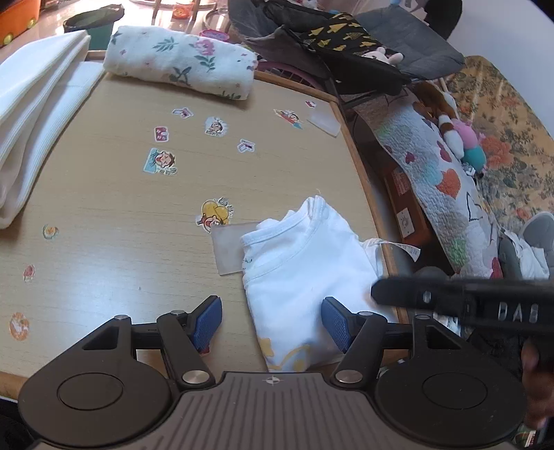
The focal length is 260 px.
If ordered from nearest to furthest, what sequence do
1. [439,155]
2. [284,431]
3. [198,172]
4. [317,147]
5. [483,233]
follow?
[284,431] → [198,172] → [317,147] → [483,233] → [439,155]

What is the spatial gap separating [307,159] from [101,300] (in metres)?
0.246

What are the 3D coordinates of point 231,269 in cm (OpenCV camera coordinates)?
(-3.1, 2.2, 19.0)

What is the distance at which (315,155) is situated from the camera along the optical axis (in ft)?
0.959

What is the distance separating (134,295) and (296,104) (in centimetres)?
31.2

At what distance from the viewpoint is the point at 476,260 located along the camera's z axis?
61.8 cm

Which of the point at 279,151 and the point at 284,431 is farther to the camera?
the point at 279,151

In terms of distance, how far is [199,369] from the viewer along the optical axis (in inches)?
2.54

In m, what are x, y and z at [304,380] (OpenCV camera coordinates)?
(0.008, 0.036, 0.060)

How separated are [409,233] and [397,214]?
119 mm

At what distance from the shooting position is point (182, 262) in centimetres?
17.7

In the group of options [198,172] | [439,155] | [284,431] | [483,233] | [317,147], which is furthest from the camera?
[439,155]

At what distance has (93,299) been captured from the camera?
13.7 centimetres

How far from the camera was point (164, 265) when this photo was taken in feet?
0.558

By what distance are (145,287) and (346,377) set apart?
0.466ft

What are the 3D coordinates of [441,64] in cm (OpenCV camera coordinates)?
(61.5, -64.6, 63.4)

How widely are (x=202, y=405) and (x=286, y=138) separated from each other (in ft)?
0.925

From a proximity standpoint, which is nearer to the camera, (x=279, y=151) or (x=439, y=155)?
(x=279, y=151)

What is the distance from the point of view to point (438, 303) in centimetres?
15.4

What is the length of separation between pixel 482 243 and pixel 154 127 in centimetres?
88.3

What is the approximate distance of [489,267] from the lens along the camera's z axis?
0.593 m

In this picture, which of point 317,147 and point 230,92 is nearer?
point 230,92

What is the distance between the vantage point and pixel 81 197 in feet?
0.522
